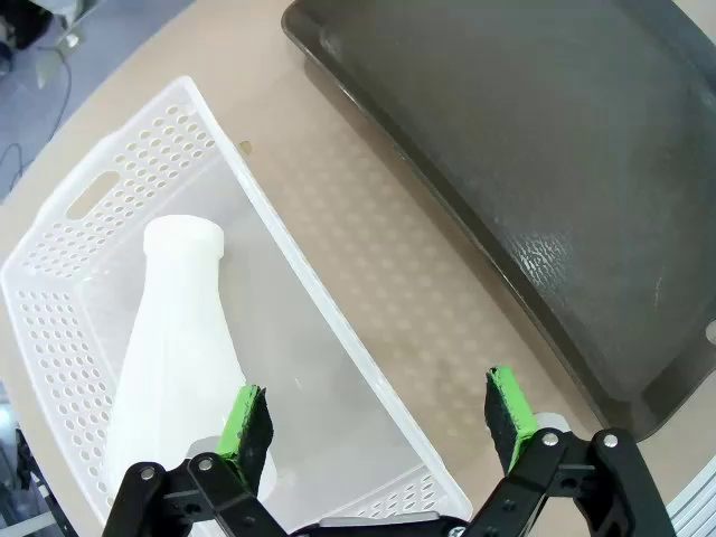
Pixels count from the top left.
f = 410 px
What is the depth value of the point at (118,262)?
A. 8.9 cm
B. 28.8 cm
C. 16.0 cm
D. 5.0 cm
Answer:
B
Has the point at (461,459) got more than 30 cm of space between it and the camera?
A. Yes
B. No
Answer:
B
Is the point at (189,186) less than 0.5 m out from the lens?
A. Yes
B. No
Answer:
A
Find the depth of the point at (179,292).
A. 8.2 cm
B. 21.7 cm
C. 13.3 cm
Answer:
B
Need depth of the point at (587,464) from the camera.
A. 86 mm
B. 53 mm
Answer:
A
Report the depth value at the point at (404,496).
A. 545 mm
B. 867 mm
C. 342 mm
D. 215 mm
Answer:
D
